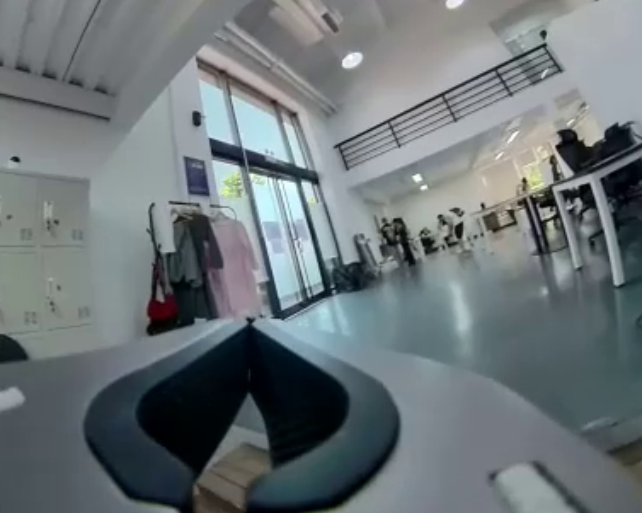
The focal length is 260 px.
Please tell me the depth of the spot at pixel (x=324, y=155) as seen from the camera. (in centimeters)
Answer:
About 587.0 centimeters
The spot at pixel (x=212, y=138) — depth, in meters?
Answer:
About 3.052 meters
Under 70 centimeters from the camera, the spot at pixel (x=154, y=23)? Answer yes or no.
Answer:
No
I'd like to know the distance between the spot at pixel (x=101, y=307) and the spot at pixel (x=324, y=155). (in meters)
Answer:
About 5.505 meters
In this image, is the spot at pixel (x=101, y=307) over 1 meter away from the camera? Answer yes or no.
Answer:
Yes
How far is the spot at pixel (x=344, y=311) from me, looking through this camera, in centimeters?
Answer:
About 367.7 centimeters
